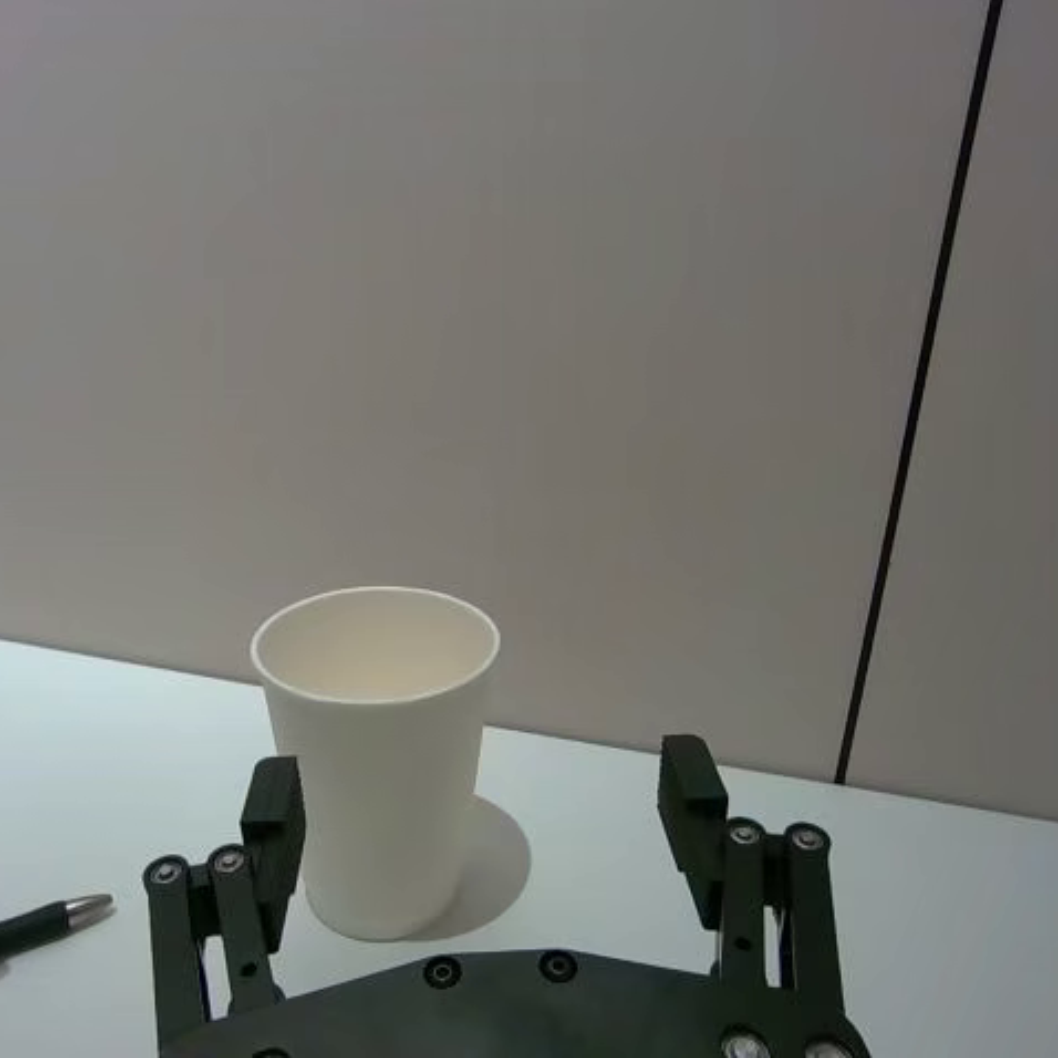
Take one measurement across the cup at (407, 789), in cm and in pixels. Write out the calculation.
True size ~ 13.1 cm
Opposite edges: (361, 587), (437, 915)
Size in the image = sqrt((437 - 361)**2 + (915 - 587)**2) = 337 px
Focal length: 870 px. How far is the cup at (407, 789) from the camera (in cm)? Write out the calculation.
Distance from the camera = focal length * true size / size in the image = 870 * 13.1 / 337 = 33.8 cm
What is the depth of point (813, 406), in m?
0.357
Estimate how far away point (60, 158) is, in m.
0.412
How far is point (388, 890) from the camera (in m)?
0.318
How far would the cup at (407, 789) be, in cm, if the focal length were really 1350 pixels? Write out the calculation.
Distance from the camera = focal length * true size / size in the image = 1350 * 13.1 / 337 = 52.5 cm
